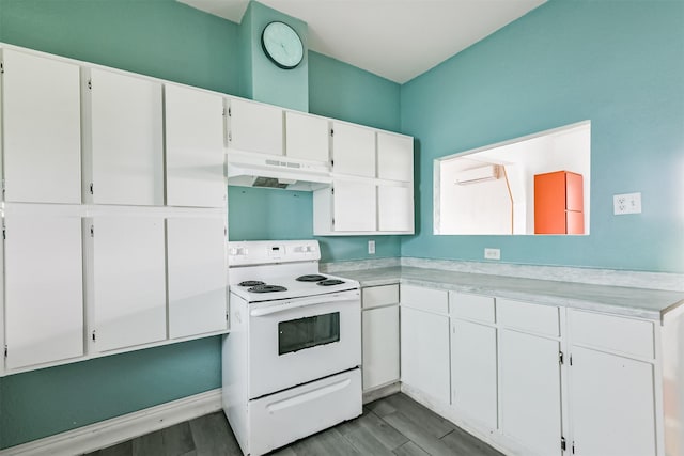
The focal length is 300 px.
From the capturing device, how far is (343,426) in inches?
82.0

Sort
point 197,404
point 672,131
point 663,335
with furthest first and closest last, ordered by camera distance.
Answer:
point 197,404 → point 672,131 → point 663,335

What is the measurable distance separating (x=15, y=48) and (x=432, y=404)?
3.23 meters

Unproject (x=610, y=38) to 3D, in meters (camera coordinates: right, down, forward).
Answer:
(1.70, -1.19, 1.92)

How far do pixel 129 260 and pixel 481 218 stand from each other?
3.17 metres

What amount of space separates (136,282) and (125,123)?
92 cm

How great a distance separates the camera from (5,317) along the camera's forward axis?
145 cm

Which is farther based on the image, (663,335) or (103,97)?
(103,97)

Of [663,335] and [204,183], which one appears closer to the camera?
[663,335]

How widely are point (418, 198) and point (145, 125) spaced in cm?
247

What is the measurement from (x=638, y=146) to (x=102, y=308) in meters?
3.21

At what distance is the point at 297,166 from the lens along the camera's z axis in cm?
218

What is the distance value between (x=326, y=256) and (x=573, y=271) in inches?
74.4

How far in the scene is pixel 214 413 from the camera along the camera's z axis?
2262 millimetres

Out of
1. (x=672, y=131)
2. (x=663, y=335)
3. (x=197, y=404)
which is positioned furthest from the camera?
(x=197, y=404)

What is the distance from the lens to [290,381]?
188 cm

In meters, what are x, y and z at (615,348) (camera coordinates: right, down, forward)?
(1.23, 0.54, 1.37)

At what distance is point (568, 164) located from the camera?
2.77m

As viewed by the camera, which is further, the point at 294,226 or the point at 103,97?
the point at 294,226

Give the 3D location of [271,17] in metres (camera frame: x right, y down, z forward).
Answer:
(-0.54, -1.63, 2.36)

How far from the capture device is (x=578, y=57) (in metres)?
2.07

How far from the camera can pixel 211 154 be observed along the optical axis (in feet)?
6.59

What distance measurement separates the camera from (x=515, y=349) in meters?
1.74
